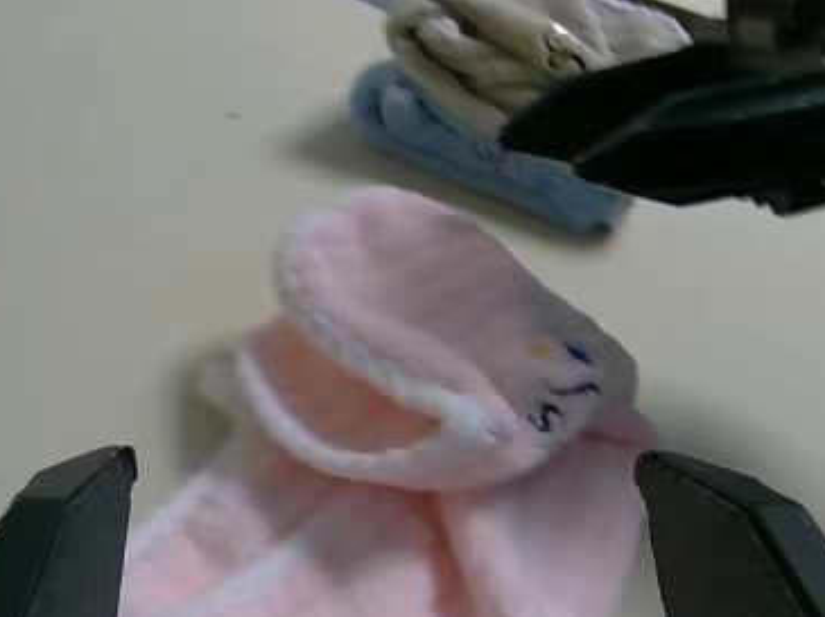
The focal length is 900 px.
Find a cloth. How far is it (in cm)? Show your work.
Location: (394, 114)
Endpoints: (353, 86), (604, 230)
Size in pixels = √((604 - 353)² + (230 - 86)²) = 289 px
True size ≈ 15.4 cm
Distance from the camera = focal length · true size / size in pixels = 900 · 15.4 / 289 = 48.0 cm
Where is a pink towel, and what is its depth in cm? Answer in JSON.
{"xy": [374, 600], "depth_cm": 22.8}
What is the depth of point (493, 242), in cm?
31.5
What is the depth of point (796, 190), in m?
0.275
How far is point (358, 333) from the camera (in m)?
0.268
